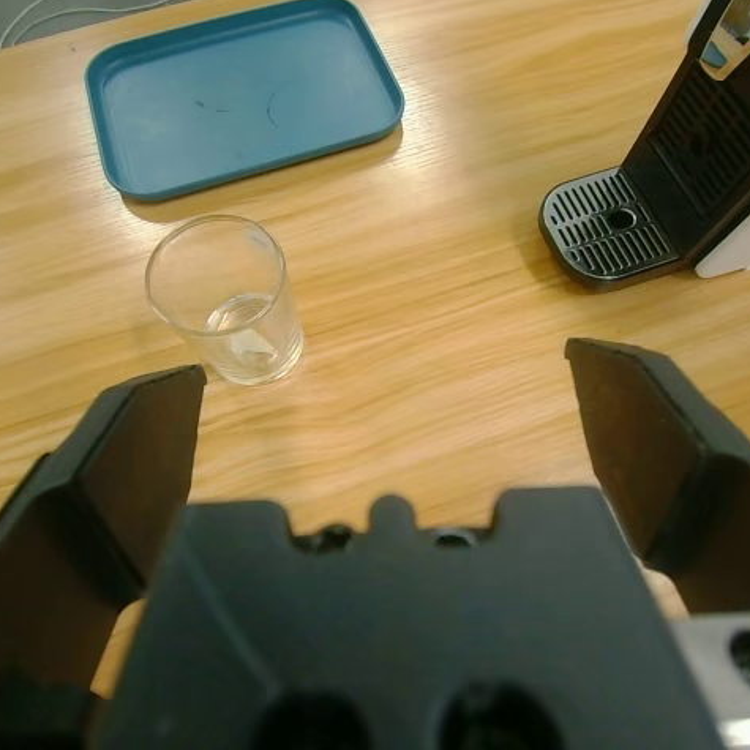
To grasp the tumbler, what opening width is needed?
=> 7.0 cm.
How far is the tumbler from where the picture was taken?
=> 31.5 cm.
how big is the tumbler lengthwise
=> 10.2 cm.
